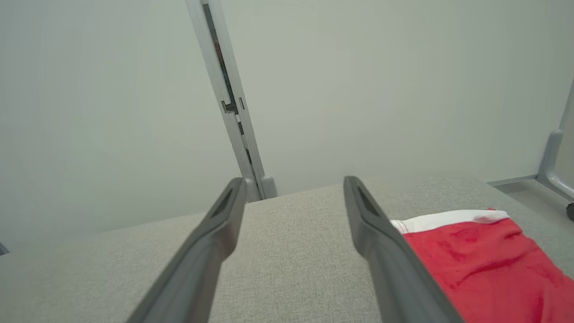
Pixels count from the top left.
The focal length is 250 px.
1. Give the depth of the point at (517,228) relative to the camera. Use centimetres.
25.4
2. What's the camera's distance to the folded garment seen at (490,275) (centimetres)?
21.2
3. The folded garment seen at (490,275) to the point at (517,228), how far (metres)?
0.083
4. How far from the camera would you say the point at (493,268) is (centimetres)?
21.8
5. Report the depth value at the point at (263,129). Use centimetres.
75.8
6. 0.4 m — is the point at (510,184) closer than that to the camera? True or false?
False.
